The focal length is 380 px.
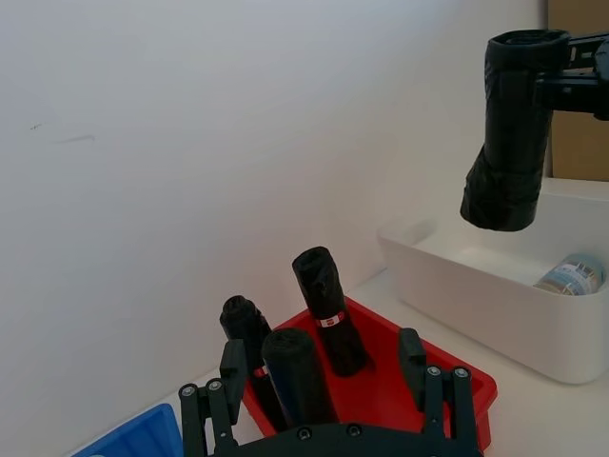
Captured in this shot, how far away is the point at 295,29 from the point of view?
1.674 ft

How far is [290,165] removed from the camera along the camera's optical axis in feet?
1.78

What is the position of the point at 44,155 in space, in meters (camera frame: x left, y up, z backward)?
(0.282, 0.073, -0.400)

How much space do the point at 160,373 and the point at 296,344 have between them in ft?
1.03

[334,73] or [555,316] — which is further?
[334,73]

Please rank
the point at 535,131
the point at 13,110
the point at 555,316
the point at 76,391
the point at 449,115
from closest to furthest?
the point at 535,131 → the point at 555,316 → the point at 13,110 → the point at 76,391 → the point at 449,115

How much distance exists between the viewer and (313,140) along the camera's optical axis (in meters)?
0.55

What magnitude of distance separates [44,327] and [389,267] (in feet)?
1.44

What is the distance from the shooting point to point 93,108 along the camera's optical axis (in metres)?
0.41

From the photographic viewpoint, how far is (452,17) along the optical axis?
63.4cm

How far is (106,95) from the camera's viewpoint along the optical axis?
41.9 centimetres

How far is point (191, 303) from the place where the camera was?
0.51 meters

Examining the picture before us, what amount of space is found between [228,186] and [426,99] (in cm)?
37.6

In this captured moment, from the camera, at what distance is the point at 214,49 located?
0.47m

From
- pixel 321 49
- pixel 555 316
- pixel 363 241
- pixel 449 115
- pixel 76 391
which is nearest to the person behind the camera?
pixel 555 316

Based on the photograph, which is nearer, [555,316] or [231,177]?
[555,316]

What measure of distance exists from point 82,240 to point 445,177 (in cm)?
59.0

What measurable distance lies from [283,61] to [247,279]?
12.09 inches

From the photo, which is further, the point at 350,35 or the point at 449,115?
the point at 449,115

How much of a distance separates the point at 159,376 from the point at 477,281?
41.7 centimetres

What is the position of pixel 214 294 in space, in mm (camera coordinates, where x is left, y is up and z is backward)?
(127, -99, -518)

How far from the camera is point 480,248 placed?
0.61m

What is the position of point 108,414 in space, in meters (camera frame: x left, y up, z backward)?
(0.252, -0.245, -0.475)
